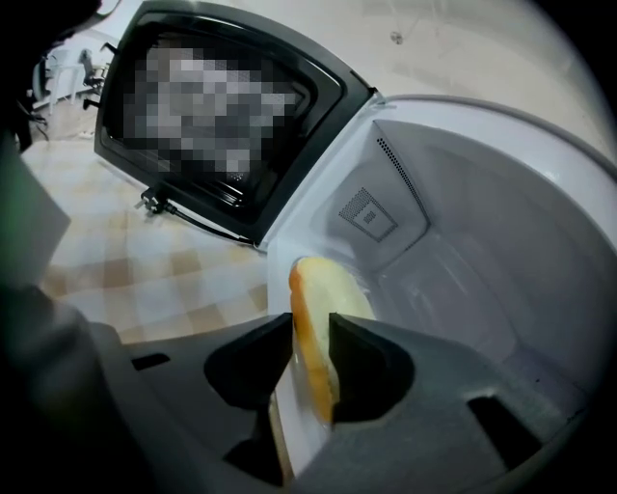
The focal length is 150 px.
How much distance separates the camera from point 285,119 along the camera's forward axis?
12.9cm

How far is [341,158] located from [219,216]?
0.17 meters

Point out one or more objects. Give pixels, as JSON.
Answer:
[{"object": "food", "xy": [328, 288]}]

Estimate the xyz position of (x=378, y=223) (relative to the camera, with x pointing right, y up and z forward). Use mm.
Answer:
(124, 36, 249)

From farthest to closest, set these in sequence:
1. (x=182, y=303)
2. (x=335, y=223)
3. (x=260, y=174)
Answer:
(x=335, y=223) > (x=260, y=174) > (x=182, y=303)

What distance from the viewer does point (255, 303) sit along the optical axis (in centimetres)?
16.3

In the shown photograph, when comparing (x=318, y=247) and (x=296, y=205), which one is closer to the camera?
(x=296, y=205)

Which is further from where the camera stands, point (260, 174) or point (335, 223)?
point (335, 223)

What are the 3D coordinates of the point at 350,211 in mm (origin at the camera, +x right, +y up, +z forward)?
(61, 48, 215)

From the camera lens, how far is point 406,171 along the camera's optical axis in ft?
0.52

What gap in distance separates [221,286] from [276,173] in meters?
0.15

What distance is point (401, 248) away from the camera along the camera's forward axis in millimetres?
302

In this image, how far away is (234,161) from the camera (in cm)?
15.7

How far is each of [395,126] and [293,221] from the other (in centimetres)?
16.0

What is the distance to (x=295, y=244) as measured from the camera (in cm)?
21.4

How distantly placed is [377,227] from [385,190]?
82 millimetres

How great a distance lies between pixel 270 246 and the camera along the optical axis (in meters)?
0.20

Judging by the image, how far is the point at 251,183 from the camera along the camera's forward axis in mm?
168
